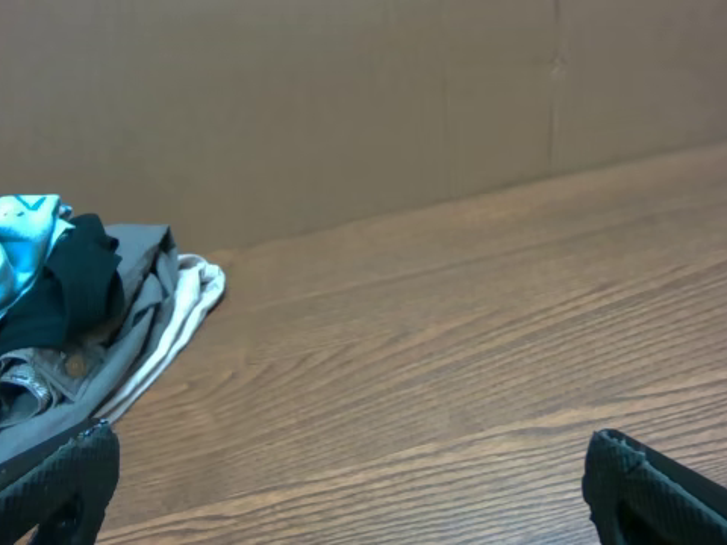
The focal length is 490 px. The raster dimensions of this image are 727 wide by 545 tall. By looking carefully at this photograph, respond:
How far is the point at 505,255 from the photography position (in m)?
0.502

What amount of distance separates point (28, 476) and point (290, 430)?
27.7cm

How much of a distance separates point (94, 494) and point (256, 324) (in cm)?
37.3

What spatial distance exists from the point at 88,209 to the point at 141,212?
0.057 metres

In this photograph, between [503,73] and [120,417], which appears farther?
[503,73]

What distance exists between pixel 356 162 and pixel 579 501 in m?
0.440

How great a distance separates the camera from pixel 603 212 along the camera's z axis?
21.88 inches

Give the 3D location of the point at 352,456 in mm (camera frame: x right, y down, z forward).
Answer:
(-7, 116, 310)

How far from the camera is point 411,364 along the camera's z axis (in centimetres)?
37.7

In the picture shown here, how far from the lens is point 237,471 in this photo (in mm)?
311

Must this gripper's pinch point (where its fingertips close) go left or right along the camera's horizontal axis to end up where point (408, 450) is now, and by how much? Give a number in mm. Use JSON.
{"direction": "right", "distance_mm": 30}

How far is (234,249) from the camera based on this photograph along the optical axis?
0.613 meters

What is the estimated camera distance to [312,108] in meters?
0.555

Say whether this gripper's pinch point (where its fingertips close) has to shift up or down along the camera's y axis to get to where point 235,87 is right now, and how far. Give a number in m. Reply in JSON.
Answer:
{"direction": "up", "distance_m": 0.233}

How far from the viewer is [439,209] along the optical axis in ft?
2.053

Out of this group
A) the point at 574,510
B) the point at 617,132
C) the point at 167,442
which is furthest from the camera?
the point at 617,132

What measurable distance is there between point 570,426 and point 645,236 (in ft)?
0.909

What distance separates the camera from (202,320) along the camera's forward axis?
1.535 feet

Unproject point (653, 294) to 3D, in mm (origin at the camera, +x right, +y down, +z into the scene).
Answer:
(241, 18, 411)

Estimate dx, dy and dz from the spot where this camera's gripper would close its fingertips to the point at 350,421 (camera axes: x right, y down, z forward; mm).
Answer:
(-6, 68, 240)

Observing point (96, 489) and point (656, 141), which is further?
point (656, 141)

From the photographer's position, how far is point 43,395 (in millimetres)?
314

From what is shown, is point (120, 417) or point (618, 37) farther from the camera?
point (618, 37)

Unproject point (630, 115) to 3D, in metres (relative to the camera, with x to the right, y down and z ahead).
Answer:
(0.356, -0.209, 0.657)

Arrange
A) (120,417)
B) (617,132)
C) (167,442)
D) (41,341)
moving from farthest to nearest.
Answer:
(617,132)
(120,417)
(167,442)
(41,341)

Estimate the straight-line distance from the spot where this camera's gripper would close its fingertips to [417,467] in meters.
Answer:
0.219

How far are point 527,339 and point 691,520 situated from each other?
0.326m
